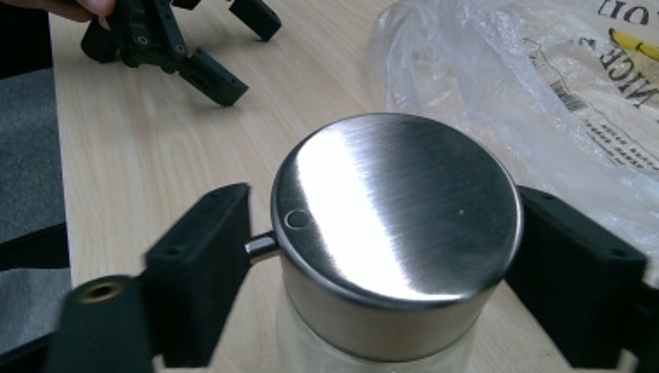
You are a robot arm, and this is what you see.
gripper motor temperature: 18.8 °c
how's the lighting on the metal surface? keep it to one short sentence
there's a bright white streak of glare reflecting off the metal top.

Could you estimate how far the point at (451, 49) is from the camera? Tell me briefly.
The point at (451, 49) sits about 7.7 in away.

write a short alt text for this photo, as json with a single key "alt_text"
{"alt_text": "black gripper jaws on either side of a round metal-topped container on a light wood table, with a plastic bag nearby"}

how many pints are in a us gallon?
8 pints

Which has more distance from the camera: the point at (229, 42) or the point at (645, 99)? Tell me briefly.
The point at (229, 42) sits farther back.

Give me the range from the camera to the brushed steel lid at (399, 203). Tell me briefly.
Estimated at 2.6 in.

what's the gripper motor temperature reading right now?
18.8 °c

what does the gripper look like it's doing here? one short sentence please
it seems to be gripping or about to grip a jar by its shiny metal top.

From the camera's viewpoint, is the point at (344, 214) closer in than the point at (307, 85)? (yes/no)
Yes.

